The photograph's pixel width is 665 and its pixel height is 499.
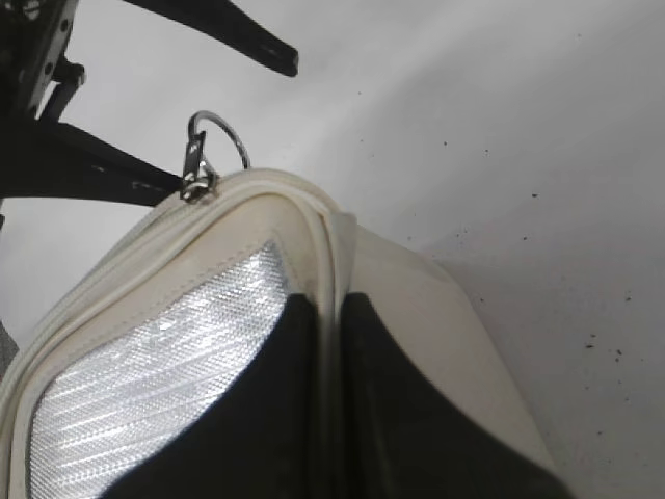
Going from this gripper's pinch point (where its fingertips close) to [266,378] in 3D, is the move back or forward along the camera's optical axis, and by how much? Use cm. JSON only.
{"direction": "back", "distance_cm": 3.8}

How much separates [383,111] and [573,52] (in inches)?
3.66

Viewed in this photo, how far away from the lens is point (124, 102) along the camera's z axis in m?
0.391

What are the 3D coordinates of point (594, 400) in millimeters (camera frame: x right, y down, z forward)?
(102, 66, 201)

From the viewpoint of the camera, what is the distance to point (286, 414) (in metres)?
0.073

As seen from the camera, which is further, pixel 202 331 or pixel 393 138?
pixel 393 138

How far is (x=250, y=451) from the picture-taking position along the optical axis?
6.4cm

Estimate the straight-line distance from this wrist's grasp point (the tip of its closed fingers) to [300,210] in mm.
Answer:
31

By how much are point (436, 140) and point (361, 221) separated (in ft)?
0.185

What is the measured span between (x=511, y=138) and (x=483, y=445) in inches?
7.77

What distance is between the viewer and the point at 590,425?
0.200m

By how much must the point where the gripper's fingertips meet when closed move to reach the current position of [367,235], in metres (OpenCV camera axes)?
(0.017, -0.023, 0.130)

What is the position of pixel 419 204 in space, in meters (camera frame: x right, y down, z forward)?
(0.042, -0.013, 0.254)

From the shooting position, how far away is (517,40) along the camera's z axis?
24.5cm

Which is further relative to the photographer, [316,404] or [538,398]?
[538,398]

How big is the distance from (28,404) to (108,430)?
1.19 inches

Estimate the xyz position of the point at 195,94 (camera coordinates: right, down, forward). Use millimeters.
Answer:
(-95, -94, 352)

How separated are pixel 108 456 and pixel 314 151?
0.638 ft

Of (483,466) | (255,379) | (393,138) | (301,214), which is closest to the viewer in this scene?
(483,466)

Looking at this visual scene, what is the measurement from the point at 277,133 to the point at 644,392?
0.225m

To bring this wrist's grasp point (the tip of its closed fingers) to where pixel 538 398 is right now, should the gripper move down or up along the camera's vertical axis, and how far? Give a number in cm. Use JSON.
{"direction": "down", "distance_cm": 4.3}

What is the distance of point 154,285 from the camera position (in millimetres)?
133

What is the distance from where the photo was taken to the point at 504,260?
228mm

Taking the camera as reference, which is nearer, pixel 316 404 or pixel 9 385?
pixel 316 404

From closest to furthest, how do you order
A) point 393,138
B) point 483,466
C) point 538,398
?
point 483,466
point 538,398
point 393,138

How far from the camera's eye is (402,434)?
6.8 centimetres

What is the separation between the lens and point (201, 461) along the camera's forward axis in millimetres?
62
